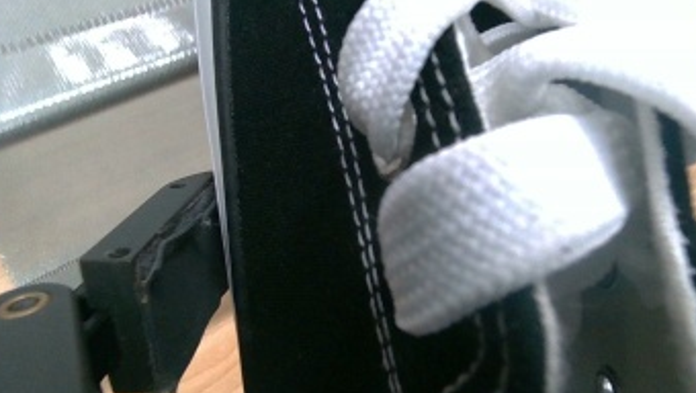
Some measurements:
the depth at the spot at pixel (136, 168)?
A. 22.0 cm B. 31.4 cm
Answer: B. 31.4 cm
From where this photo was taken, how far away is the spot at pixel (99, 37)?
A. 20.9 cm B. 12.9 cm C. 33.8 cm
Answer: C. 33.8 cm
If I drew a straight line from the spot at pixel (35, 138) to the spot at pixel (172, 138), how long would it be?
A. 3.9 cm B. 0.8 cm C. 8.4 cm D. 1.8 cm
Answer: C. 8.4 cm
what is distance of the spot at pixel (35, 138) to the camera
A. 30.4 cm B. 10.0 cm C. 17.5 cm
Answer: A. 30.4 cm
